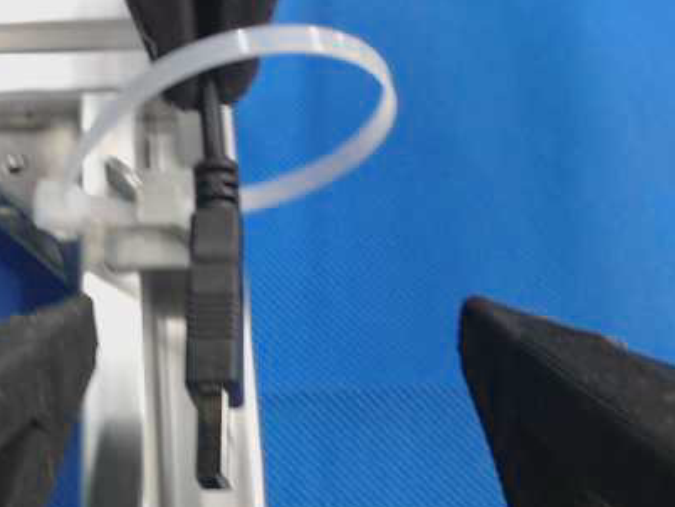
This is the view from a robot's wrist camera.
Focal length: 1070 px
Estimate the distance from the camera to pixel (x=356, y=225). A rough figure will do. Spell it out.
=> two hundred thirty-one millimetres
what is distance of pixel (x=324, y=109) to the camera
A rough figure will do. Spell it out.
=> two hundred forty-six millimetres
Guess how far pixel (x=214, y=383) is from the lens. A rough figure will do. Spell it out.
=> one hundred forty-five millimetres
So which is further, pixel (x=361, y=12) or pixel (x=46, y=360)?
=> pixel (x=361, y=12)
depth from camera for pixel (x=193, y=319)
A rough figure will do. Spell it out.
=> one hundred forty-nine millimetres
